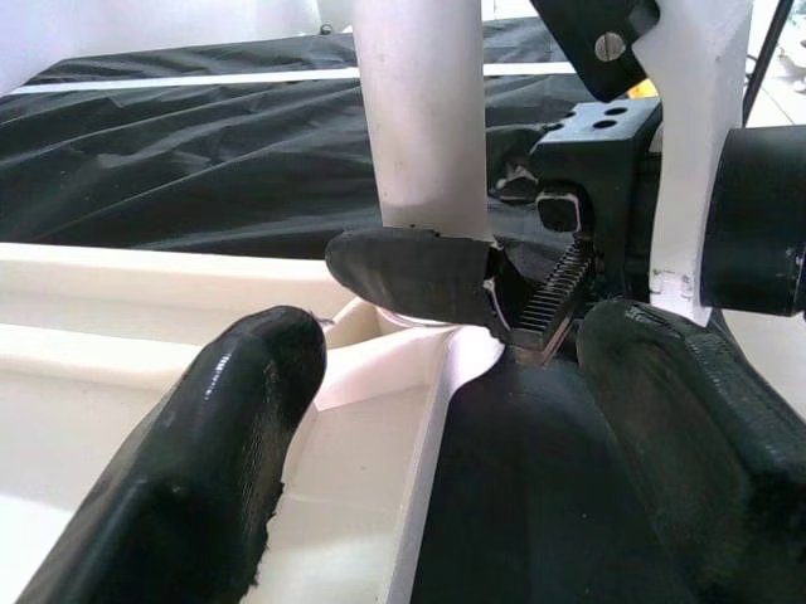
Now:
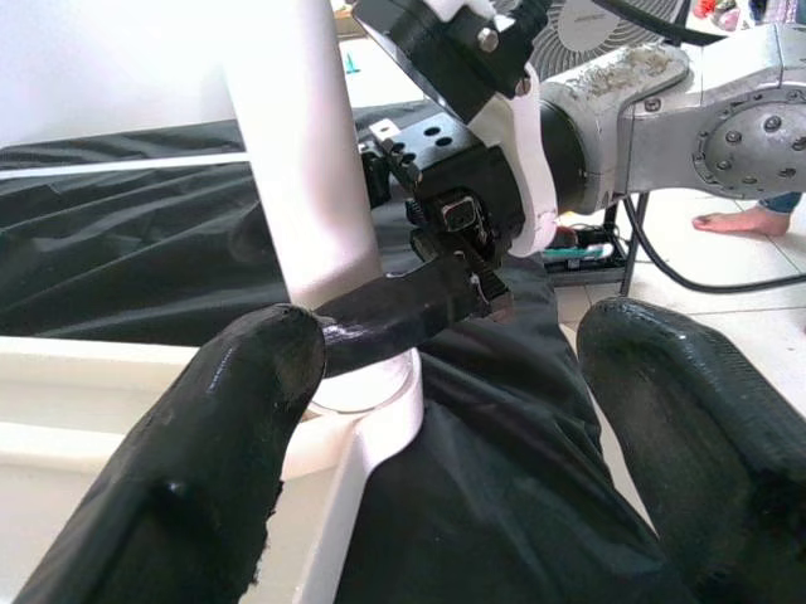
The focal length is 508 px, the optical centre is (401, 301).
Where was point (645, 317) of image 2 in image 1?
on the gripper
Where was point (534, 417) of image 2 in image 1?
hidden
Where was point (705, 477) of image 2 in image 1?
on the gripper
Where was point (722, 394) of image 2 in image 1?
on the gripper
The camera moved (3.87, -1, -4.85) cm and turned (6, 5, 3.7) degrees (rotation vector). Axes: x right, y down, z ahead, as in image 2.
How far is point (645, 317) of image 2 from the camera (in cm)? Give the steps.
Match in image 1: it moves with the camera, so can't triangulate
Depth by eye: about 8.1 cm
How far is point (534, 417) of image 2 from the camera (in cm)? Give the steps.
Match in image 1: hidden, so can't triangulate
Depth by eye: about 27.6 cm
